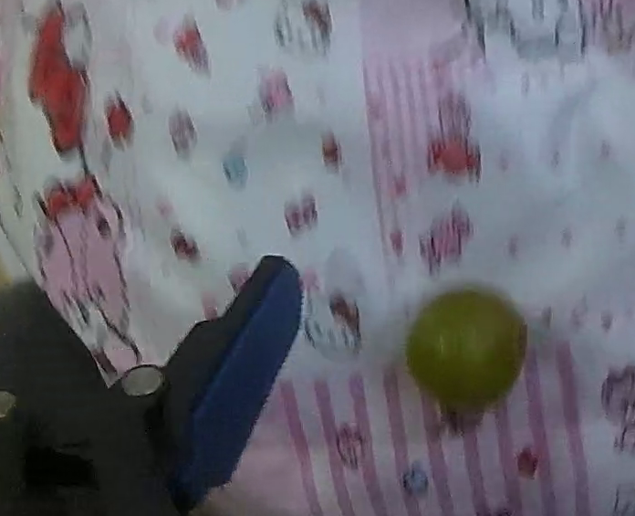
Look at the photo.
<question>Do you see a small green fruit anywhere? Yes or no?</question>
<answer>yes</answer>
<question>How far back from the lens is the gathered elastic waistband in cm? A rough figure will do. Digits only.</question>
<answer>no gathered elastic waistband visible</answer>
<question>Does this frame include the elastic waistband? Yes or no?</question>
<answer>no</answer>
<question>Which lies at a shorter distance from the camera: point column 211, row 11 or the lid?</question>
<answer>not in frame</answer>
